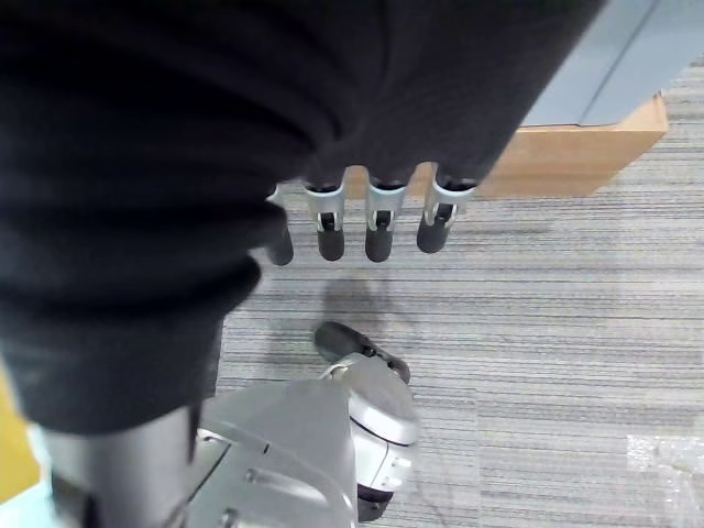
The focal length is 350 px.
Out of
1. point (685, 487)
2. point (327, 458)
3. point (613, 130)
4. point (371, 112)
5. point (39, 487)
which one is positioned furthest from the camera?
point (685, 487)

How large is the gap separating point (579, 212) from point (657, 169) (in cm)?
17.3

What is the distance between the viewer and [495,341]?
62.0 centimetres

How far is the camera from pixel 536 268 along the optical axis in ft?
2.105

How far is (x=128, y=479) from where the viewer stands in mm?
74

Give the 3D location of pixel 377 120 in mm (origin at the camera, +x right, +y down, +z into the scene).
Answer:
(10, -40, 86)

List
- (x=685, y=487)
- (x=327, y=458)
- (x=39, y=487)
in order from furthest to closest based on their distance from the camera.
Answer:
(x=685, y=487) > (x=327, y=458) > (x=39, y=487)

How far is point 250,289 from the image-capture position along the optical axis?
0.083m

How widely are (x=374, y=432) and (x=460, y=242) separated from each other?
496 mm

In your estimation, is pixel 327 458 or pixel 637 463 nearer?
pixel 327 458

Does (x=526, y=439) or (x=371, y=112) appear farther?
(x=526, y=439)

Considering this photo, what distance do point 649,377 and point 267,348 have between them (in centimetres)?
65.8

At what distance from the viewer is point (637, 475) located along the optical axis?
0.547 metres

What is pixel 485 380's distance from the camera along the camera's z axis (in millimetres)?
607

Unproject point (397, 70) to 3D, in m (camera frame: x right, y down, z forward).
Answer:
(0.012, -0.042, 0.070)

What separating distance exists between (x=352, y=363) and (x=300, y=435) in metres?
0.194

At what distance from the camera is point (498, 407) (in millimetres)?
595

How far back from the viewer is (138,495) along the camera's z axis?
0.255ft

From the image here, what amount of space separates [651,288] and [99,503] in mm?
812

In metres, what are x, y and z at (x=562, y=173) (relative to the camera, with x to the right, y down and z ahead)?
(0.376, -0.180, 0.576)

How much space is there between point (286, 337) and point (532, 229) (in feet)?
1.670

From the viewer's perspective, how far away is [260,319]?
2.167 feet
